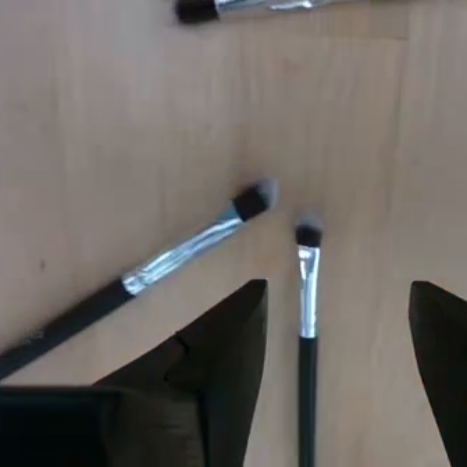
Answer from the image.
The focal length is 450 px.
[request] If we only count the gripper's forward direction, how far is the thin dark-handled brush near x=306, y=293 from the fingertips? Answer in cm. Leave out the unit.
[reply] 2.7
